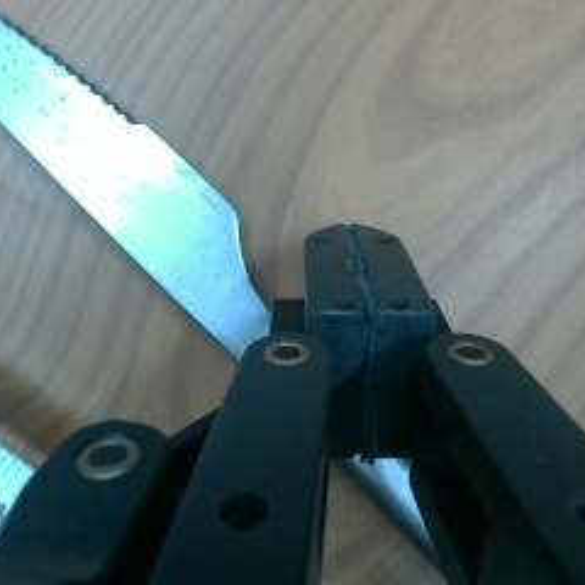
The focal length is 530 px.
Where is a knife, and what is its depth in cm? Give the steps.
Location: (125, 184)
Edges: (59, 183), (126, 116)
Span in pixels = sqrt((126 - 59)^2 + (183 - 116)^2) = 95 px
True span: about 1.9 cm
Distance from the camera = focal length * true span / span in pixels = 530 * 1.9 / 95 = 10.6 cm
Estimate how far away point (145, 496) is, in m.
0.055
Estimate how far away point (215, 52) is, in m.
0.112
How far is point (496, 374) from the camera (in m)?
0.071
